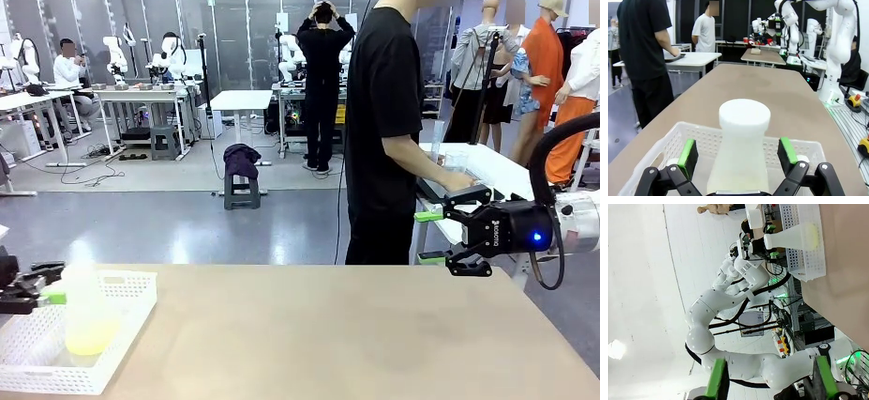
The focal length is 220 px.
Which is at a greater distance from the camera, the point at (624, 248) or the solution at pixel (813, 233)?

point at (624, 248)

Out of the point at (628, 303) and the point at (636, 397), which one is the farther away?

point at (628, 303)

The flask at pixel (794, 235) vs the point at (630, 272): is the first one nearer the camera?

yes

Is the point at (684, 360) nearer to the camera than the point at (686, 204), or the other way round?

point at (686, 204)

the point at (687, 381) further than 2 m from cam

yes

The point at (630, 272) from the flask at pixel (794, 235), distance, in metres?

4.06

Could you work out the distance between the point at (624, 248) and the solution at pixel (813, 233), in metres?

4.13

